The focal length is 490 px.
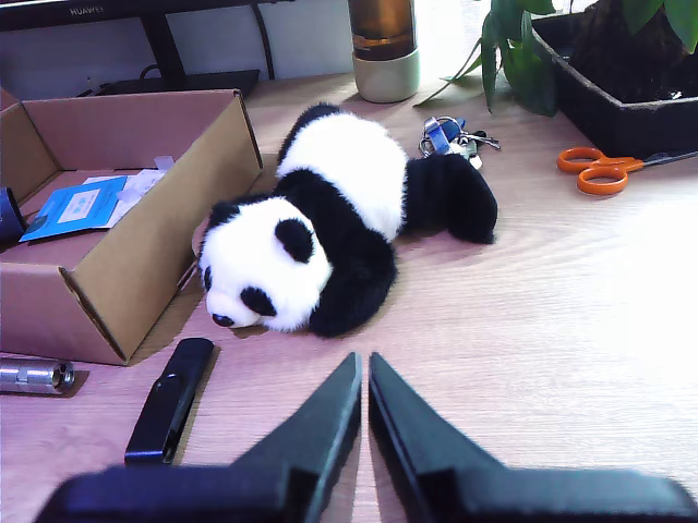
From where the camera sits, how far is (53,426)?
0.224 meters

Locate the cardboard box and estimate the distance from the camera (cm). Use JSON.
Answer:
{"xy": [153, 207], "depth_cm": 28.2}

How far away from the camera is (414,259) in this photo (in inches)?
11.72

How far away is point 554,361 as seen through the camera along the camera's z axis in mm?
239

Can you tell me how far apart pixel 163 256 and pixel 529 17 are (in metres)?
0.355

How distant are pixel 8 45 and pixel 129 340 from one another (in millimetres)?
552

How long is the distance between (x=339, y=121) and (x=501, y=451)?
0.657 ft

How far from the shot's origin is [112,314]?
0.255 metres

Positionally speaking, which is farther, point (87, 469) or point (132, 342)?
point (132, 342)

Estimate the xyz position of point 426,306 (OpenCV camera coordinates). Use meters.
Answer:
(0.039, 0.025, 0.268)

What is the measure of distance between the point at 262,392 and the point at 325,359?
3.4 centimetres

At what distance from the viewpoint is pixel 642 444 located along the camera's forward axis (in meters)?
0.206

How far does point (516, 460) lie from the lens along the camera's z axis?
20.3 cm

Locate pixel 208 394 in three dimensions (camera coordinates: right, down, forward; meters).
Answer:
(-0.069, 0.063, 0.233)

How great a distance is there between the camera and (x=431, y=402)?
0.737ft

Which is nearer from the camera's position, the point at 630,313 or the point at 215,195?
the point at 630,313

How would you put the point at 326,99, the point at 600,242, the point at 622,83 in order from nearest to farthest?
the point at 600,242 < the point at 622,83 < the point at 326,99

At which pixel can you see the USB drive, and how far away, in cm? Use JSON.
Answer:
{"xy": [170, 399], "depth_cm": 22.8}

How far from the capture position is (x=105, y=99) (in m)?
0.416

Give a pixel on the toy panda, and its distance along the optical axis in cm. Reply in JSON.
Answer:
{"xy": [326, 230], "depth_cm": 25.9}
